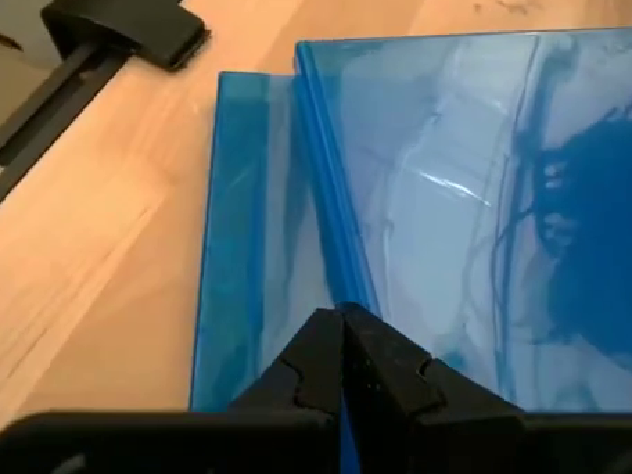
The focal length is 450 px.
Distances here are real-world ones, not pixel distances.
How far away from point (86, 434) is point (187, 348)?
85mm

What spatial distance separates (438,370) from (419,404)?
0.038 ft

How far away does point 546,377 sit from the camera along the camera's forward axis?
114mm

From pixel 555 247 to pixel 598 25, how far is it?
12.2 centimetres

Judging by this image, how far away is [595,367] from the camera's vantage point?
11.6cm

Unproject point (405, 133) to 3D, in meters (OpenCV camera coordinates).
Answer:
(0.028, -0.032, 0.143)

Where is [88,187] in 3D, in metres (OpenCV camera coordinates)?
(-0.069, -0.015, 0.133)

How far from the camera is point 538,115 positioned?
0.500ft

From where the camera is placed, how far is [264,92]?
14.9cm

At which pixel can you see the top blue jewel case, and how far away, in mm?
(516,212), 135 mm

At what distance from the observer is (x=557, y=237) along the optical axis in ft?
0.437

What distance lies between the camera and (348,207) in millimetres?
127

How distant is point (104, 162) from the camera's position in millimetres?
138

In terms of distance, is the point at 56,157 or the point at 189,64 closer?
the point at 56,157

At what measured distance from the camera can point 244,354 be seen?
0.112 metres

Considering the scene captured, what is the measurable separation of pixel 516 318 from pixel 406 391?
68mm

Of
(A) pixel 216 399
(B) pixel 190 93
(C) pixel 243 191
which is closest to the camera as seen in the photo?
(A) pixel 216 399

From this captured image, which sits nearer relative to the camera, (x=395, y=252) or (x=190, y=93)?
(x=395, y=252)
